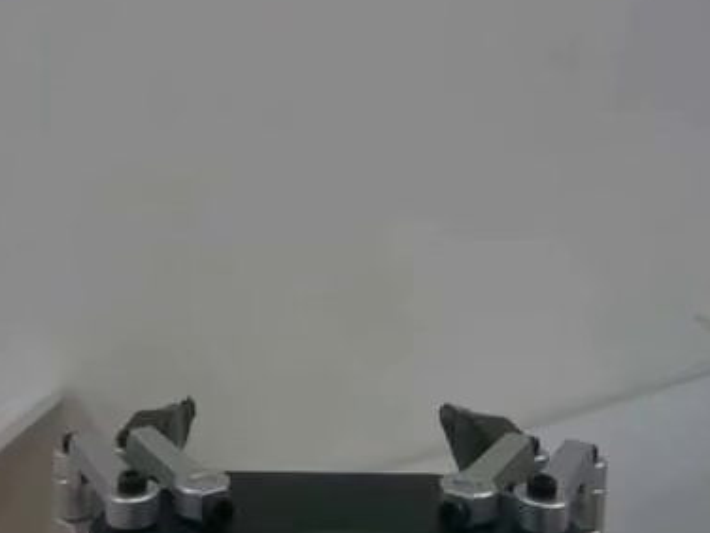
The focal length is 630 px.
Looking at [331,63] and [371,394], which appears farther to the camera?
[371,394]

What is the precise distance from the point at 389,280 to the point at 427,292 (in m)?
0.040

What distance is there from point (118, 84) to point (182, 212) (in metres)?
0.145

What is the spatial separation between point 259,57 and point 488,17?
222 mm

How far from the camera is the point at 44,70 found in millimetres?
613

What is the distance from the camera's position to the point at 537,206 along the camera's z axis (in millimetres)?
636

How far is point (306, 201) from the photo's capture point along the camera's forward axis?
635mm

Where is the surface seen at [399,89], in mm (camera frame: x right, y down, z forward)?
(42, -172, 616)

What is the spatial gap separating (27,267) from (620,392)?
0.641 metres

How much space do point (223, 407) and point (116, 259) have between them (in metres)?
0.199

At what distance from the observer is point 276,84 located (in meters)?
0.615

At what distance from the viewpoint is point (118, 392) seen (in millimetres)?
675

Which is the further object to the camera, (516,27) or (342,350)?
(342,350)

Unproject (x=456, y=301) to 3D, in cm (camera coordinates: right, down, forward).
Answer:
(10.2, 3.6, 65.2)

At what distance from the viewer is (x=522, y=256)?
2.113 feet

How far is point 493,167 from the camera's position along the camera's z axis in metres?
0.629

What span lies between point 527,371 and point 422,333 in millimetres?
115

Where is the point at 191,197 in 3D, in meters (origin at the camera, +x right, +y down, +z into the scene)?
(-0.170, -0.072, 0.635)

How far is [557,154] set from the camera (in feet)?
2.056

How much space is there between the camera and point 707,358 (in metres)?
0.657

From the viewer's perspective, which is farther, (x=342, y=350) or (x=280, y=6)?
(x=342, y=350)
